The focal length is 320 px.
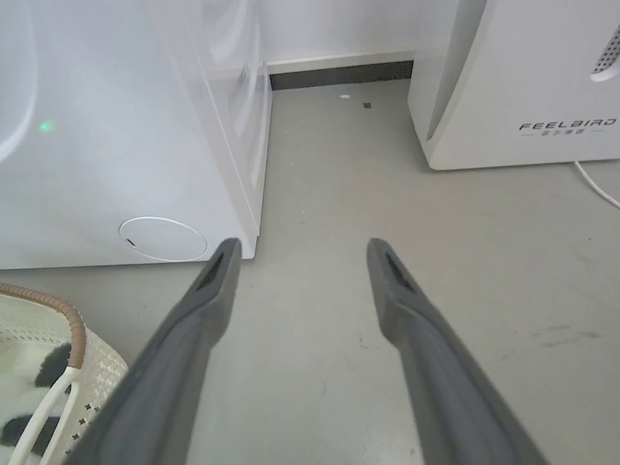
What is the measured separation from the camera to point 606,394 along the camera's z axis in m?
0.362

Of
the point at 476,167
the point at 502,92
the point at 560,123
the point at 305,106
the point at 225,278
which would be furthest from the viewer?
the point at 305,106

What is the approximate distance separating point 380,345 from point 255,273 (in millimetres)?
209

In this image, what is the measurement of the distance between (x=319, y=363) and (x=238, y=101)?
36.8 cm

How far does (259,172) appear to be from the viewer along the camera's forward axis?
555mm

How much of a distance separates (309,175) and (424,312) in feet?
1.799

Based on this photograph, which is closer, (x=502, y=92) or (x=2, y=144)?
(x=2, y=144)

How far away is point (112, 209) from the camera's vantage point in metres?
0.372

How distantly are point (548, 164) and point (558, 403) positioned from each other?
0.414 meters

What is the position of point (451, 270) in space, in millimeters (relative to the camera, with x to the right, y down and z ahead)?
(208, 56, 476)

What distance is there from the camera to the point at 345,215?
0.551 metres

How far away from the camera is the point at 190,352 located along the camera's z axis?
0.069 metres

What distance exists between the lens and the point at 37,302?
0.316m

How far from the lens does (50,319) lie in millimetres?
349

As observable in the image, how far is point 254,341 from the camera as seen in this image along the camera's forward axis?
1.412 ft

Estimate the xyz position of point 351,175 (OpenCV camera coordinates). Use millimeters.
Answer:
(77, -109, 609)

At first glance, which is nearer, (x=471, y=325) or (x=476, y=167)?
(x=471, y=325)
